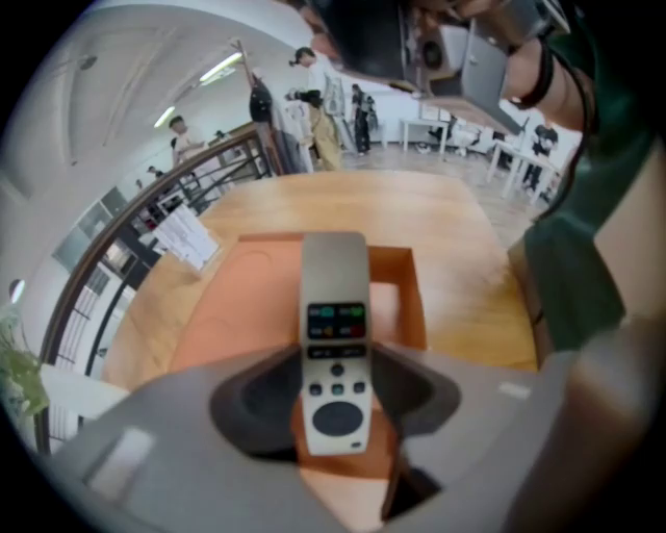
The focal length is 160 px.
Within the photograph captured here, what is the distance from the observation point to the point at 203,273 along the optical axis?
0.970ft

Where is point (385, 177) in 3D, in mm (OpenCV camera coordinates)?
(163, -288, 450)

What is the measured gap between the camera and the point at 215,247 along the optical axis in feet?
1.055

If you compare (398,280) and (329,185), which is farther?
(329,185)

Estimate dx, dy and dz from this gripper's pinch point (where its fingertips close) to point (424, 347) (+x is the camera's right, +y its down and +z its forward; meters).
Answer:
(0.075, 0.021, 0.014)

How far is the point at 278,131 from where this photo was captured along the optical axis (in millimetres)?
850

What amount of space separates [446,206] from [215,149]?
4.173 ft

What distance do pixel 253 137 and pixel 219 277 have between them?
1.462 metres

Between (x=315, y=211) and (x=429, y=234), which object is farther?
(x=315, y=211)

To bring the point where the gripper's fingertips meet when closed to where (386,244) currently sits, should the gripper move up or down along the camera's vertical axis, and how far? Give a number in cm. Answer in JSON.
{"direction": "up", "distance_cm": 9.5}

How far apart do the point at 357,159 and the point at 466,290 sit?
2978 mm

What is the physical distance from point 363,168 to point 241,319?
2655mm

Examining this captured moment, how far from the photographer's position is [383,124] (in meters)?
2.627

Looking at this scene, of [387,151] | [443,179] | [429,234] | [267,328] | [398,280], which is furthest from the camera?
[387,151]

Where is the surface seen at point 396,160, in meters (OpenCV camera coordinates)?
(1.071, -1.832, 2.292)

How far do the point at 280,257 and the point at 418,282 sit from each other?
0.167 m

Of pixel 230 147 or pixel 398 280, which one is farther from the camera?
pixel 230 147

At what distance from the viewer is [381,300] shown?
0.699ft

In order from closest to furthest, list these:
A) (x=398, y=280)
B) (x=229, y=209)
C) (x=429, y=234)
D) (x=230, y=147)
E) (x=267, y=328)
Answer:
(x=267, y=328)
(x=398, y=280)
(x=429, y=234)
(x=229, y=209)
(x=230, y=147)

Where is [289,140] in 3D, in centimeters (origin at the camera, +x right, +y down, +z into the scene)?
(-31.3, -88.8, 89.6)

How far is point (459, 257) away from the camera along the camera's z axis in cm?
23.5

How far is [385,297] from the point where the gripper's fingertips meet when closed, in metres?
0.124

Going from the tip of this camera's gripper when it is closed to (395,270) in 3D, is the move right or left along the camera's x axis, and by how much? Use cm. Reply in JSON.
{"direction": "right", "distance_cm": 8.0}

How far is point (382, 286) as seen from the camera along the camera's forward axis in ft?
0.737

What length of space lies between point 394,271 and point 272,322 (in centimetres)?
17.3

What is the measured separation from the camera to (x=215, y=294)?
0.170 m

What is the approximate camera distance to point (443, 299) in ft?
0.649
